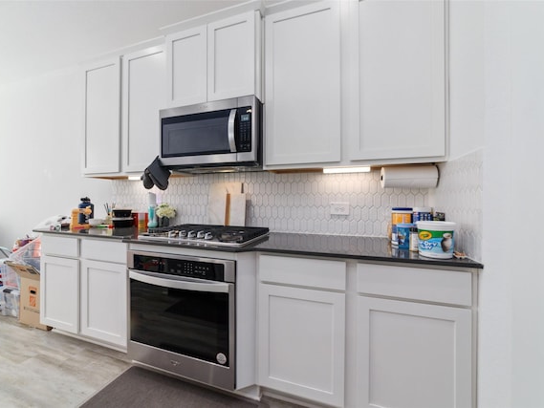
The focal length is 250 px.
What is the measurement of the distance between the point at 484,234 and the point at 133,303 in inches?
80.4

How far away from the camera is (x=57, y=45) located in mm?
2556

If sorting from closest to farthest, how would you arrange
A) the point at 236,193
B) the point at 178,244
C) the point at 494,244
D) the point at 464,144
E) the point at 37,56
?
the point at 494,244, the point at 464,144, the point at 178,244, the point at 236,193, the point at 37,56

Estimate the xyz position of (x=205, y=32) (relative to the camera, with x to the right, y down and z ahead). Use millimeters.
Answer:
(-504, -1272, 1849)

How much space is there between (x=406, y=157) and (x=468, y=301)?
0.80 meters

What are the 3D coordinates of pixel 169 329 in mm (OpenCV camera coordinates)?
(-674, 820, 1615)

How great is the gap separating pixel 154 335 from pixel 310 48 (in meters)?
2.18

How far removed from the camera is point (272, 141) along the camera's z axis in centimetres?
177

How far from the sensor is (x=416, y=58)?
1481 millimetres

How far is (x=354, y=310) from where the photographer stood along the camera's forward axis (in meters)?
1.34

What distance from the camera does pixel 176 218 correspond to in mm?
2457

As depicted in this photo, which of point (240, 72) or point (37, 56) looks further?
point (37, 56)

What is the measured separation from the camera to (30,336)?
214 centimetres

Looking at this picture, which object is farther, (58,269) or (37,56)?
(37,56)

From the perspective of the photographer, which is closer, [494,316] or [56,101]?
[494,316]

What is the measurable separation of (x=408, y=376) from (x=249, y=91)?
188 cm

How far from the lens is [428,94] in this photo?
147cm

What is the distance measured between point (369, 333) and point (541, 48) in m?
1.37

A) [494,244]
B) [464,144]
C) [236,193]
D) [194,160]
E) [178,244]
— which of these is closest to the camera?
[494,244]

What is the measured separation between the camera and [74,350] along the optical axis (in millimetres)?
1969

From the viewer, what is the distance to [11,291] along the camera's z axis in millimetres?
2486

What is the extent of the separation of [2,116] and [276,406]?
5.08 metres

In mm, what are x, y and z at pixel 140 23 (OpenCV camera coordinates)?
(-1189, -1618, 2201)
